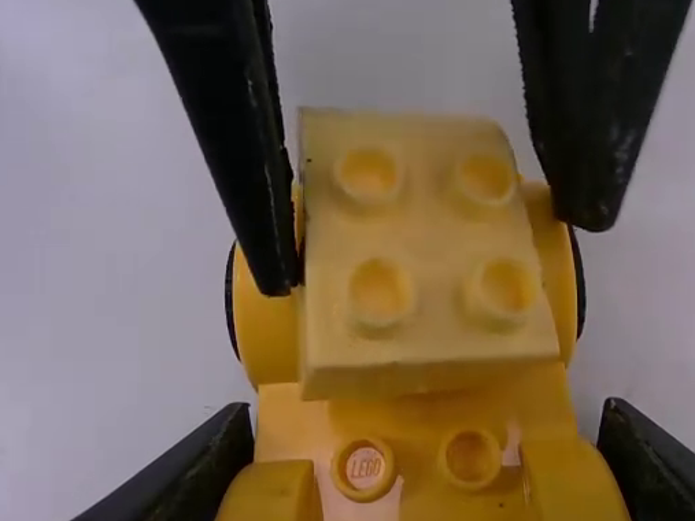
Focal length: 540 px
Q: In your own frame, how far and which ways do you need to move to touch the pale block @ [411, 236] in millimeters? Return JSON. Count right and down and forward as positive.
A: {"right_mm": -2, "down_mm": -40, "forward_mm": -4}
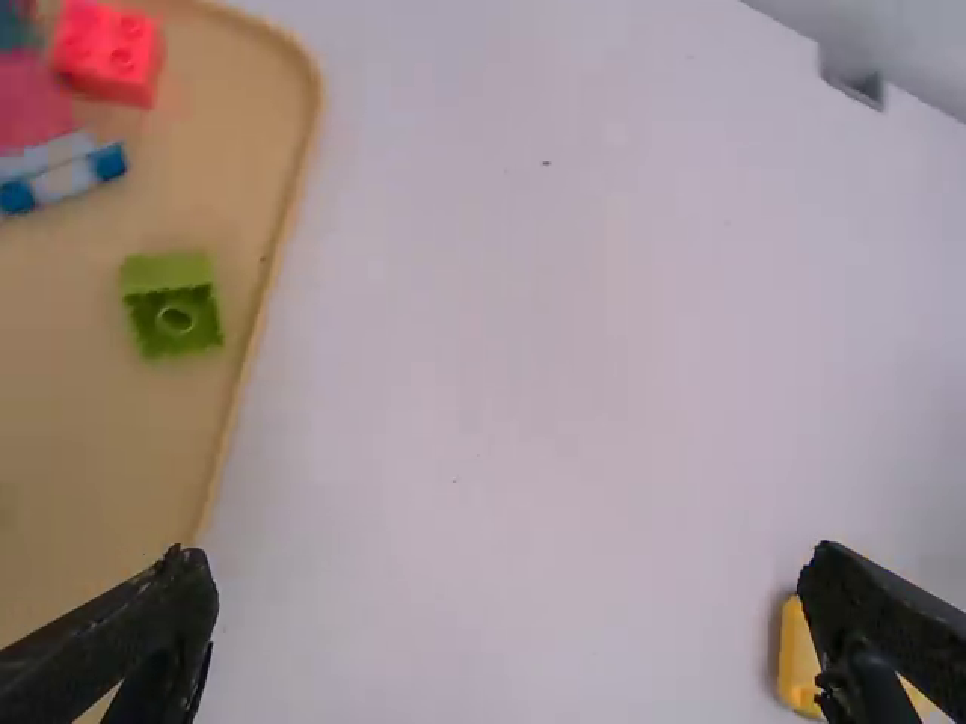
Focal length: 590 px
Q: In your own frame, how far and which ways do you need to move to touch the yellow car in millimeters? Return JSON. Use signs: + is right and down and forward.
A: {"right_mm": 157, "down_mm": 195, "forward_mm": 136}
